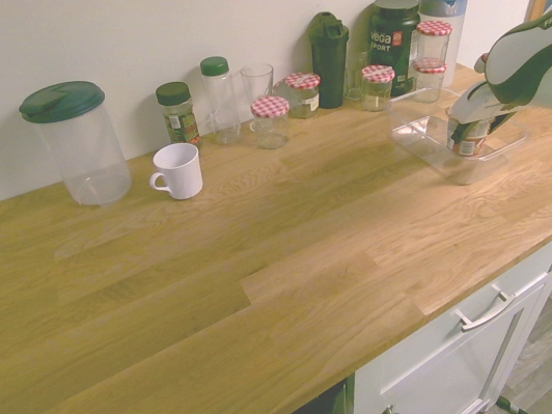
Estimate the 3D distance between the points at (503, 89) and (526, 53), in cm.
5.1
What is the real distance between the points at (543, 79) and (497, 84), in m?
0.05
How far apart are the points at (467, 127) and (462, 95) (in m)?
0.10
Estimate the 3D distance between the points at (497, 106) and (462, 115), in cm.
6.3
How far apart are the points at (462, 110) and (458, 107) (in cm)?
1.0
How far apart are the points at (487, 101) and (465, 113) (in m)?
0.04
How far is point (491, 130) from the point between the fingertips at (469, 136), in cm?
4.1
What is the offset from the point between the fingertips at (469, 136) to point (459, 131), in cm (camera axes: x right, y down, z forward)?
-3.5, -0.7, -3.7
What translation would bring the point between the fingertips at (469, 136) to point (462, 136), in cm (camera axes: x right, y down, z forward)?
-3.0, 0.3, -4.2
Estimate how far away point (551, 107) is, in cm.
53.1
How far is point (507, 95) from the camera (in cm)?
52.0
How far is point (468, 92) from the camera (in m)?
0.66
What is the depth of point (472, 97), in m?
0.65
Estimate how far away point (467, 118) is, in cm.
68.4
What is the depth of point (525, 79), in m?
0.49
